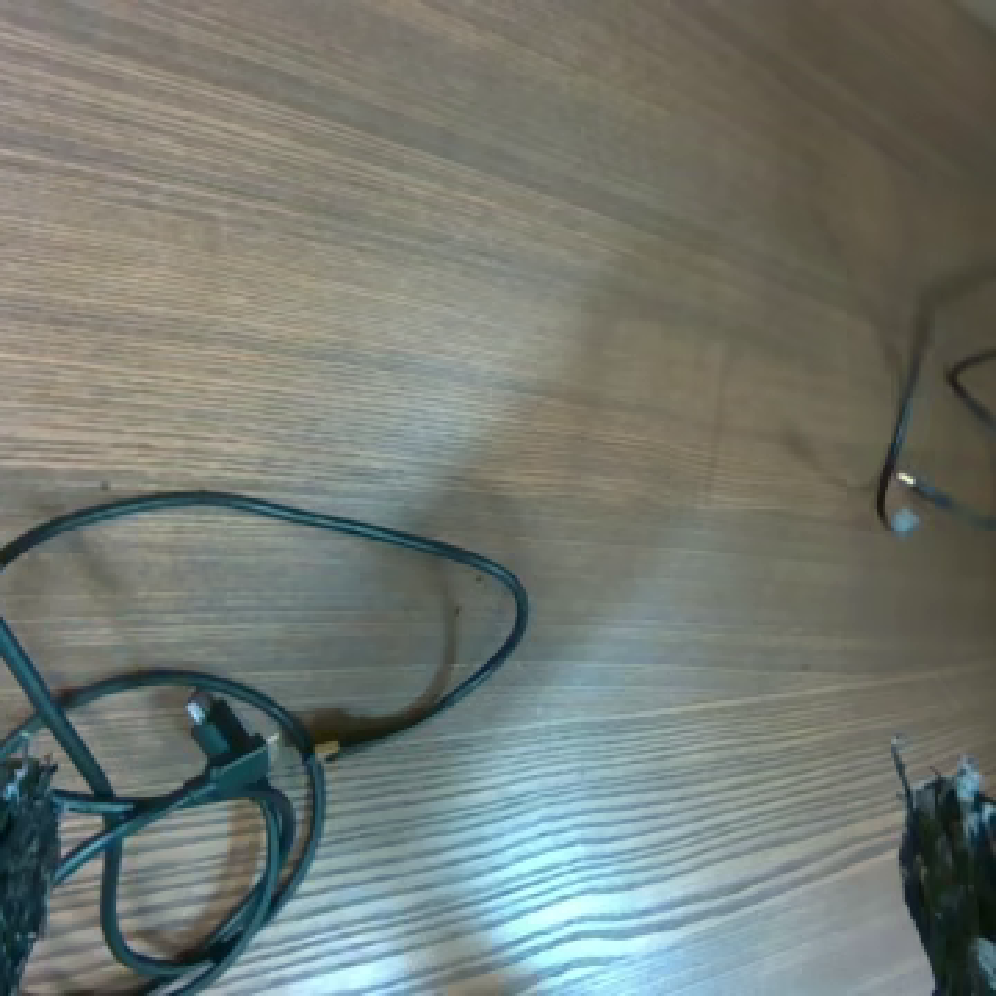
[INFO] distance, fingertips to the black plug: 28.6cm
